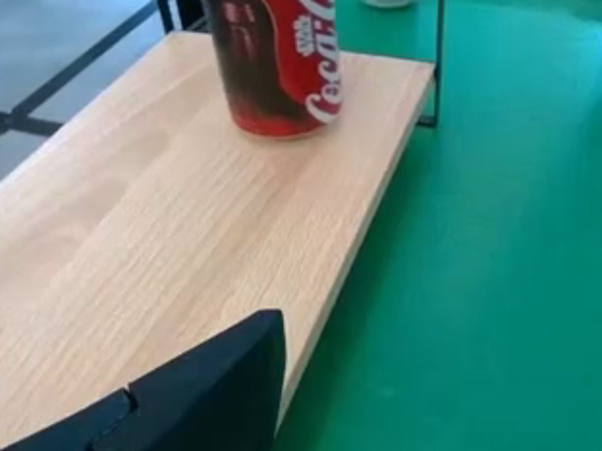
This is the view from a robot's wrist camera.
distance the point at (408, 112) and the point at (259, 211)
A: 0.309 m
B: 0.117 m
C: 0.190 m
B

Estimate the real-world distance between the point at (153, 31) and the point at (479, 91).
A: 4.673 m
B: 2.236 m
B

If I'm looking through this camera, how far away is the point at (259, 211)?
A: 1.201 m
B: 0.640 m
C: 0.341 m
C

Identify whichever of the point at (31, 64) and the point at (408, 112) lies farther from the camera.
A: the point at (408, 112)
B: the point at (31, 64)
B

How far does the point at (45, 105) sit from the point at (31, 64)?
A: 0.309 m
B: 0.190 m
A

What's the extra depth of the point at (153, 31) beyond the point at (479, 91)?
A: 2.030 m
B: 2.993 m
A

Along the viewing direction, how far away is the point at (45, 105)?
A: 0.982 m
B: 2.174 m
C: 1.462 m
D: 3.234 m
B

